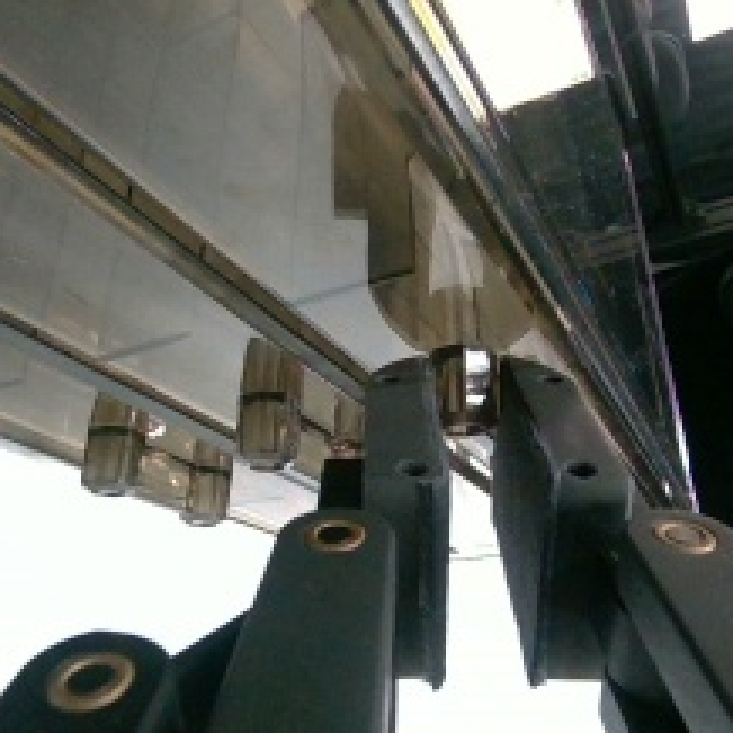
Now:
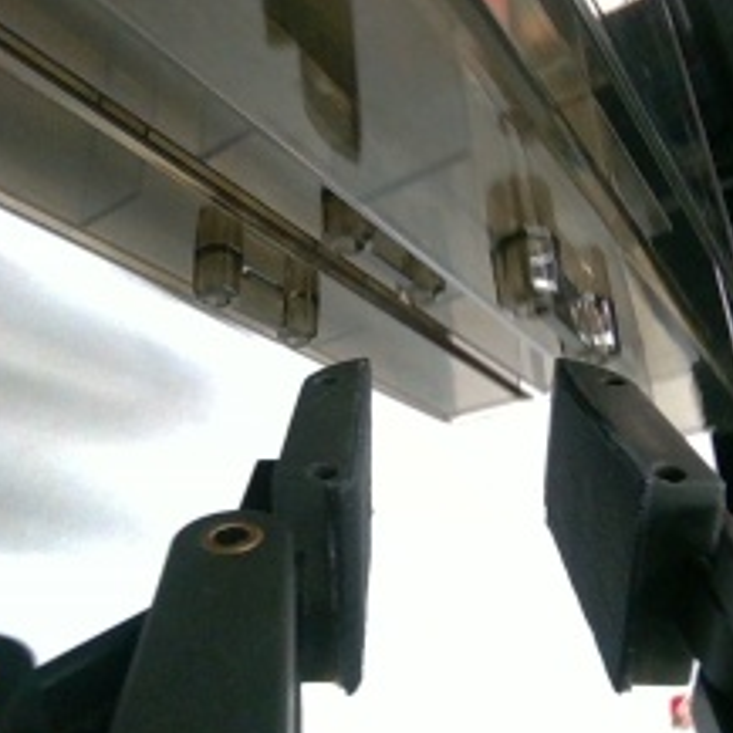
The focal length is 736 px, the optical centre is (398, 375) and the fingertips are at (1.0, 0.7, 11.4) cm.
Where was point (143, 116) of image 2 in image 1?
[29, 319]
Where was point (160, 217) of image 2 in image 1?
[49, 400]
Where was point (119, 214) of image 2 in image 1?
out of view
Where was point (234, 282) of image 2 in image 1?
[131, 471]
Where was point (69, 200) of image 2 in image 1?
out of view
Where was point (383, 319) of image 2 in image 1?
[300, 492]
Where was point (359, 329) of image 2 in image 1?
[277, 498]
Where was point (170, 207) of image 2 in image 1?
[61, 394]
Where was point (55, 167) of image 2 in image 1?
out of view
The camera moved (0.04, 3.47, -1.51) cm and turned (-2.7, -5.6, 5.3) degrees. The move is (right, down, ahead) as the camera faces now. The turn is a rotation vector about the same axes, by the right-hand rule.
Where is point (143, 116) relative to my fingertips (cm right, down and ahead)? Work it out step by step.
Match in image 1: (29, 319)
Lens distortion: small
Without the rotation = (29, 319) rotated by (2.7, 5.6, -5.3) degrees = (109, 317)
Shift in y = 317 − 116 = 201 px
Pixels from centre = 317 − 375 = -58 px
Depth = (focal length × move down − pixels from centre × move ahead) / shift = (736 × 3.47 − (-58) × (-1.51)) / 201 = (2553.92 − 87.58) / 201 = 2466.34 / 201 = 12.3 cm
Right of the camera = (x − centre x) × depth / focal length = (143 − 398) × 12.3 / 736 = -4.3 cm
Down from the camera = (y − centre y) × depth / focal length = (116 − 375) × 12.3 / 736 = -4.3 cm
From the fingertips = (right, down, depth) − fingertips = (-4.3, -4.3, 12.3) − (1.0, 0.7, 11.4) = (-5.3, -5.0, 0.9) cm
Would closing now pinch that exact spot? no
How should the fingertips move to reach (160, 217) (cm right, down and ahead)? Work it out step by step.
Match in image 1: (49, 400)
Lens distortion: small
Without the rotation = (49, 400) rotated by (2.7, 5.6, -5.3) degrees = (136, 393)
Shift in y = 393 − 217 = 176 px
Pixels from centre = 393 − 375 = 18 px
Depth = (focal length × move down − pixels from centre × move ahead) / shift = (736 × 3.47 − 18 × (-1.51)) / 176 = (2553.92 − (-27.18)) / 176 = 2581.1 / 176 = 14.7 cm
Right of the camera = (x − centre x) × depth / focal length = (160 − 398) × 14.7 / 736 = -4.8 cm
Down from the camera = (y − centre y) × depth / focal length = (217 − 375) × 14.7 / 736 = -3.2 cm
From the fingertips = (right, down, depth) − fingertips = (-4.8, -3.2, 14.7) − (1.0, 0.7, 11.4) = (-5.8, -3.9, 3.3) cm
Would closing now pinch that exact spot? no
